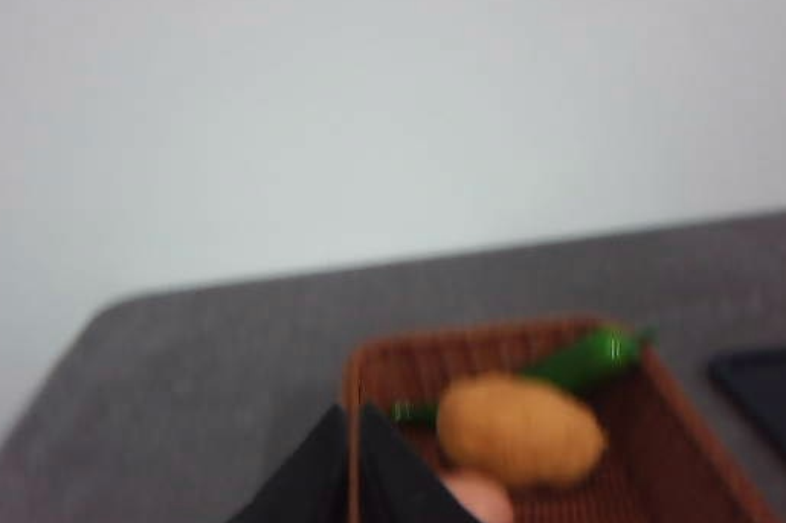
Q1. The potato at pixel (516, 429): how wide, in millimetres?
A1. Maybe 60 millimetres.

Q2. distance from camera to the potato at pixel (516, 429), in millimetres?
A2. Looks like 381 millimetres.

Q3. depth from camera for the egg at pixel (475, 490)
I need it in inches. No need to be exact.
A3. Estimated at 14 inches.

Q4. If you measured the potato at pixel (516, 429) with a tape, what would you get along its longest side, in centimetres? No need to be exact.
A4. It's about 9 centimetres long.

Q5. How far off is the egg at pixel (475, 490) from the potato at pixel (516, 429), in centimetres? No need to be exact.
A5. 4 centimetres

